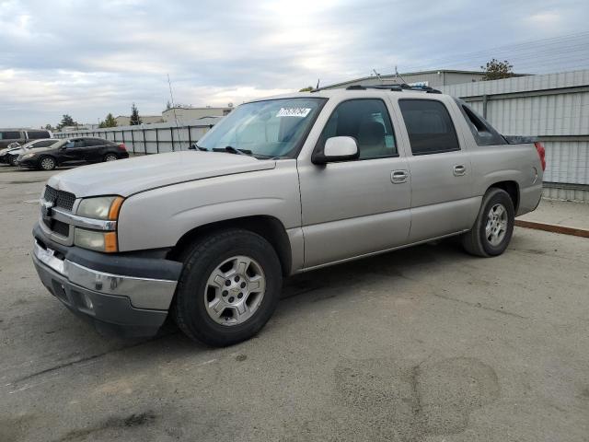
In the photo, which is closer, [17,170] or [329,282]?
[329,282]

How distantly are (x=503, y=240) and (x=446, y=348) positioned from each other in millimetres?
2777

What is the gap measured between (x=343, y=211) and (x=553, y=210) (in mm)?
5777

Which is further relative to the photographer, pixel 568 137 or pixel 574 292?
pixel 568 137

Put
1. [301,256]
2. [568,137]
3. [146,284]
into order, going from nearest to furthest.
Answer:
[146,284]
[301,256]
[568,137]

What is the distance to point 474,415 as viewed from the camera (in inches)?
107

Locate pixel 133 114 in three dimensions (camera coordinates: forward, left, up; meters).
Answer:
(77.31, 24.74, 16.38)

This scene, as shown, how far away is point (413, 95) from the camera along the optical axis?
4.90m

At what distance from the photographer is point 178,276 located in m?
3.16

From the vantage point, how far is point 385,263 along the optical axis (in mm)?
5590

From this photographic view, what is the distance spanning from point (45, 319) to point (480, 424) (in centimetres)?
345

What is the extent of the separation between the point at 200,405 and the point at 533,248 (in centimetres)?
494

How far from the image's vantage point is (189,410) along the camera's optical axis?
284cm

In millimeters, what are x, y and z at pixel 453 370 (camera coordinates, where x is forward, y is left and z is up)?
(3203, -1013, -955)

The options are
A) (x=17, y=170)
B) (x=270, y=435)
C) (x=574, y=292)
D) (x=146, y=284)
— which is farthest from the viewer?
(x=17, y=170)

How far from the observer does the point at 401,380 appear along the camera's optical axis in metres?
3.09

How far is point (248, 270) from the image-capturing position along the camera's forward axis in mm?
3641

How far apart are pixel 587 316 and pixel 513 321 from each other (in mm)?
635

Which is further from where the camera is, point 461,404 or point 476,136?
point 476,136

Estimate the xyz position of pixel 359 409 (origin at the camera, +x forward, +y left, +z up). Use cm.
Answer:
(280, -36, -105)

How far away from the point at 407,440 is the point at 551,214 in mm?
6649

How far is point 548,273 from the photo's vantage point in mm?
5199

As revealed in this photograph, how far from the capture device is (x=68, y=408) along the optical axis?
2.88m
